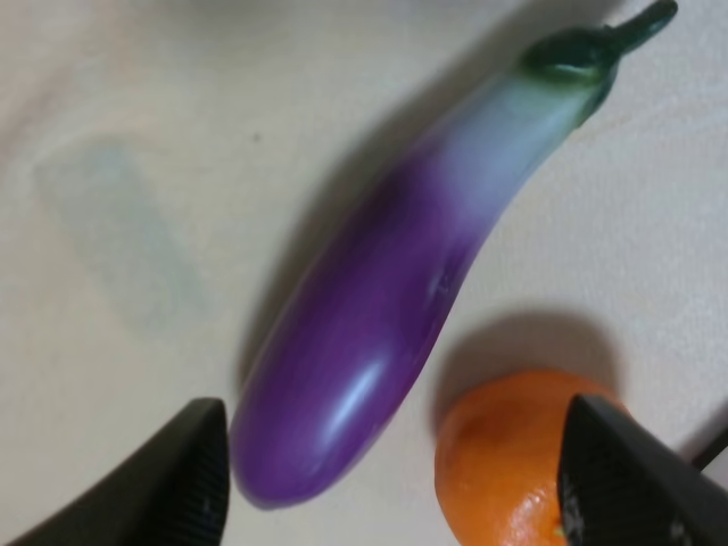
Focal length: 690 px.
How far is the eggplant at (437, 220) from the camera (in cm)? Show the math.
True span: about 14.8 cm
Edges: (245, 493), (573, 28)
Apparent span = sqrt((573 - 245)^2 + (493 - 28)^2) = 569 px
Depth = focal length * true span / apparent span = 690 * 14.8 / 569 = 17.9 cm
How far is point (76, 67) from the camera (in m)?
0.195
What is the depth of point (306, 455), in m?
0.183
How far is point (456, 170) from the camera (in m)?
0.167
